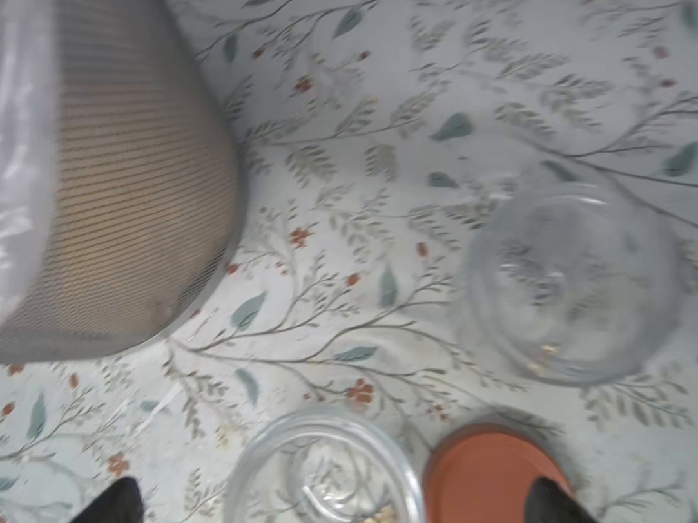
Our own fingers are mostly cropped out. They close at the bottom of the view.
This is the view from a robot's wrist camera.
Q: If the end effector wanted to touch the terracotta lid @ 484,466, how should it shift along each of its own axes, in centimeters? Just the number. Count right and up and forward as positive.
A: [+8, -12, +11]
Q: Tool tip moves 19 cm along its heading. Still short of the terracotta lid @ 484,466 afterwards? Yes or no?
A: no
